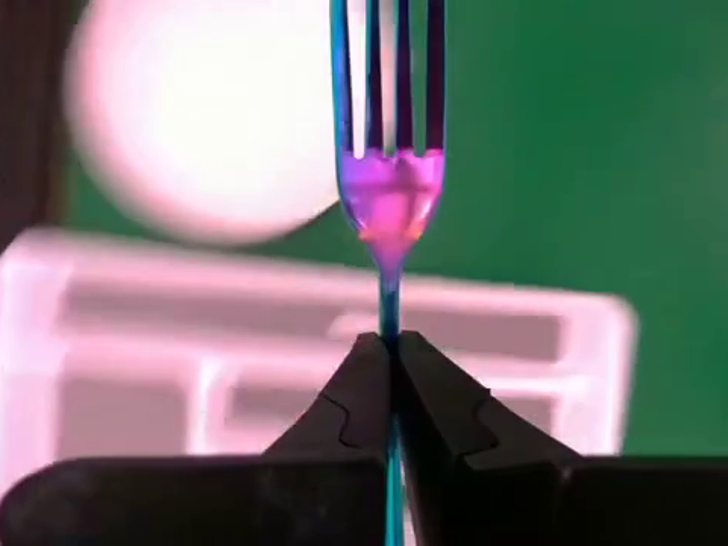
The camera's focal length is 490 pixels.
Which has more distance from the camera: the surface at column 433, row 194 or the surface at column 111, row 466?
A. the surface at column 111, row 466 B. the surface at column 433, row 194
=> B. the surface at column 433, row 194
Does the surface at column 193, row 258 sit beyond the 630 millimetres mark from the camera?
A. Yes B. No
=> B. No
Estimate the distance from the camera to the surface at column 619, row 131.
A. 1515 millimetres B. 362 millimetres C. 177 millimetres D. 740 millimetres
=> B. 362 millimetres
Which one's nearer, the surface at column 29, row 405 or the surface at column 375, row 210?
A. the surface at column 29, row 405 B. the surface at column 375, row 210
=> B. the surface at column 375, row 210
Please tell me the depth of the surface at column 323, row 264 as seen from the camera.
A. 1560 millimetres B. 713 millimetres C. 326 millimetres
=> C. 326 millimetres
